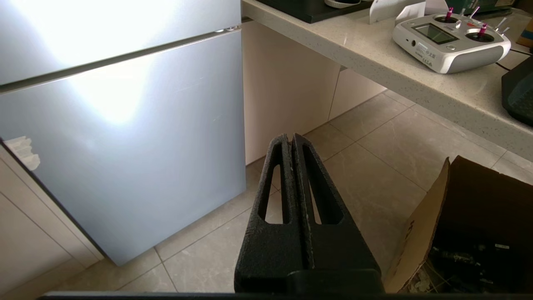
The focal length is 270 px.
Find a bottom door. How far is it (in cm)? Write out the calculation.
Position in the image: (137, 146)
Endpoints: (42, 184), (243, 129)
Size in pixels = √((243 - 42)² + (184 - 129)²) = 208 px
Real size ≈ 61.9 cm
Distance = focal length · real size / size in pixels = 270 · 61.9 / 208 = 80.4 cm
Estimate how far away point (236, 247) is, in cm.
112.0
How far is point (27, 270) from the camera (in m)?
0.89
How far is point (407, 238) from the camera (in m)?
1.05
